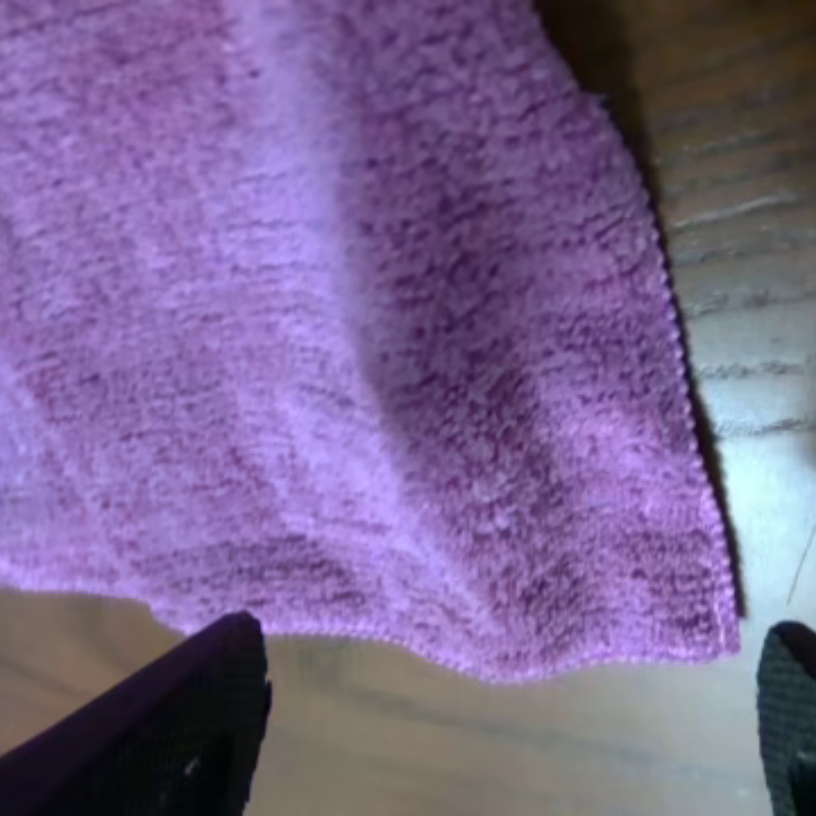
The up/down offset of the fabric seen at column 234, row 341 from the tool axis, in the tool frame, is 1 inch up.
Horizontally, the fabric seen at column 234, row 341 is offset from the gripper to the left.
From the look of it, the fabric seen at column 234, row 341 is 6 inches from the camera.
